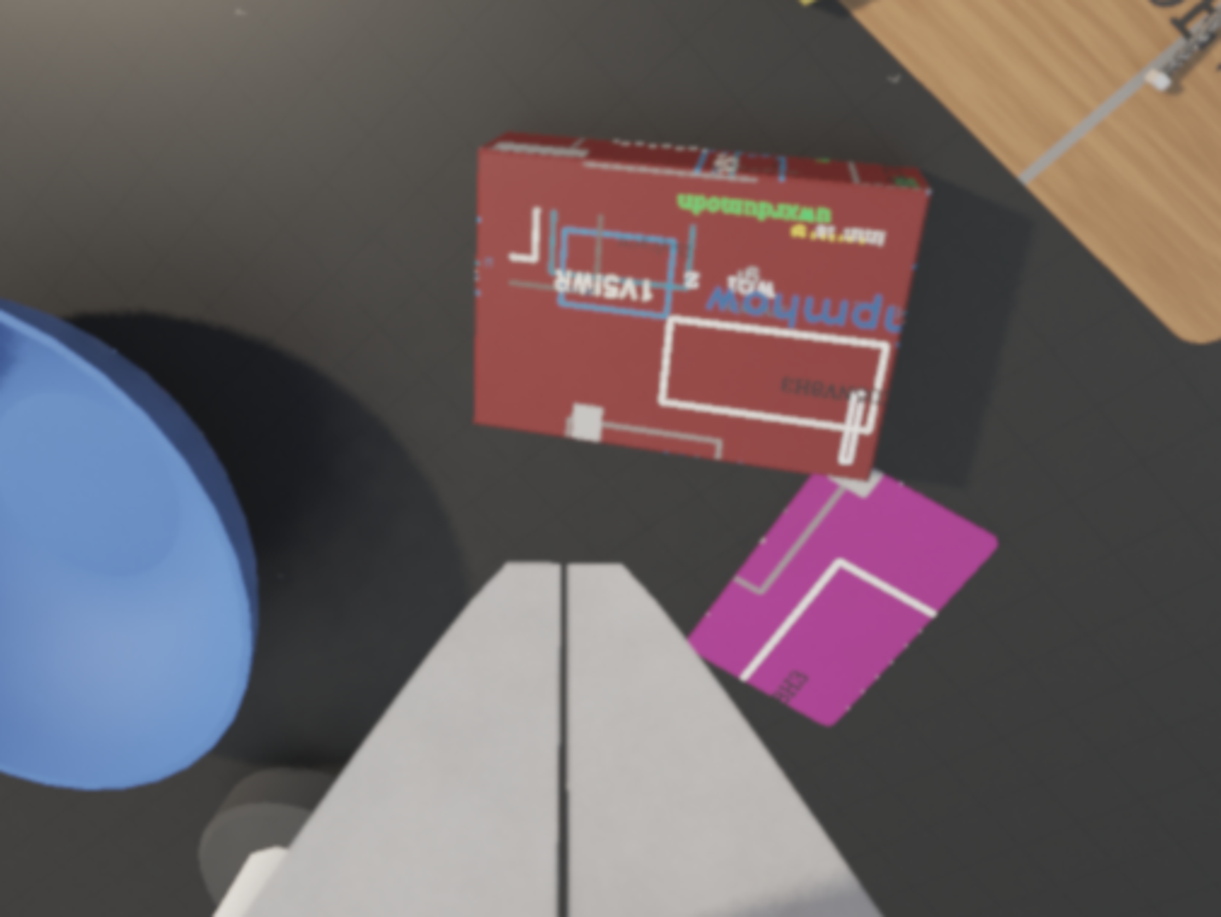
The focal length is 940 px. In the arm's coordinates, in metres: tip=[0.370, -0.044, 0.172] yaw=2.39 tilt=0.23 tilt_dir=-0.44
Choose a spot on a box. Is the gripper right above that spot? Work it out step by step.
Box: pixel (693, 298)
Spot straight below the gripper: (664, 322)
Gap right in the image ≈ 0.007 m
Gap up in the image ≈ 0.007 m
Image right, in the arm's axes = (cos(yaw), sin(yaw)) = (cos(2.39), sin(2.39)) = (-0.731, 0.683)
Image up, in the arm's axes = (-sin(yaw), cos(yaw)) = (-0.683, -0.731)
Move = gap right × image right + gap up × image up = 0.007 × (-0.731, 0.683) + 0.007 × (-0.683, -0.731) = (-0.010, 0.000) m
Goal = tip + move = (0.370, -0.044) + (-0.010, 0.000) = (0.360, -0.044) m
Length of the move = √((-0.010)² + 0.000²) = 0.010 m
Lined up (within 0.02 m)? 0.010 < 0.02, so yes
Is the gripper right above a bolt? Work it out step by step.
Bolt: pixel (1188, 49)
Spot straight below the gripper: (664, 322)
Gap right in the image ≈ 0.110 m
Gap up in the image ≈ 0.064 m
Image right, in the arm's axes = (cos(yaw), sin(yaw)) = (cos(2.39), sin(2.39)) = (-0.731, 0.683)
Image up, in the arm's axes = (-sin(yaw), cos(yaw)) = (-0.683, -0.731)
Move = gap right × image right + gap up × image up = 0.110 × (-0.731, 0.683) + 0.064 × (-0.683, -0.731) = (-0.124, 0.028) m
Goal = tip + move = (0.370, -0.044) + (-0.124, 0.028) = (0.246, -0.016) m
Length of the move = √((-0.124)² + 0.028²) = 0.127 m
Lined up (within 0.02 m)? 0.127 ≥ 0.02, so no
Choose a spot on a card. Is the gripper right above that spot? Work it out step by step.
Card: pixel (838, 590)
Spot straight below the gripper: (664, 322)
Gap right in the image ≈ 0.054 m
Gap up in the image ≈ -0.091 m
Image right, in the arm's axes = (cos(yaw), sin(yaw)) = (cos(2.39), sin(2.39)) = (-0.731, 0.683)
Image up, in the arm's axes = (-sin(yaw), cos(yaw)) = (-0.683, -0.731)
Move = gap right × image right + gap up × image up = 0.054 × (-0.731, 0.683) + (-0.091) × (-0.683, -0.731) = (0.023, 0.103) m
Goal = tip + move = (0.370, -0.044) + (0.023, 0.103) = (0.393, 0.059) m
Length of the move = √(0.023² + 0.103²) = 0.106 m
Lined up (within 0.02 m)? 0.106 ≥ 0.02, so no
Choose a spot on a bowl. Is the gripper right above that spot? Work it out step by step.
Bowl: pixel (10, 534)
Spot straight below the gripper: (664, 322)
Gap right in the image ≈ -0.239 m
Gap up in the image ≈ -0.111 m
Image right, in the arm's axes = (cos(yaw), sin(yaw)) = (cos(2.39), sin(2.39)) = (-0.731, 0.683)
Image up, in the arm's axes = (-sin(yaw), cos(yaw)) = (-0.683, -0.731)
Move = gap right × image right + gap up × image up = -0.239 × (-0.731, 0.683) + (-0.111) × (-0.683, -0.731) = (0.251, -0.082) m
Goal = tip + move = (0.370, -0.044) + (0.251, -0.082) = (0.621, -0.126) m
Length of the move = √(0.251² + (-0.082)²) = 0.264 m
Lined up (within 0.02 m)? 0.264 ≥ 0.02, so no
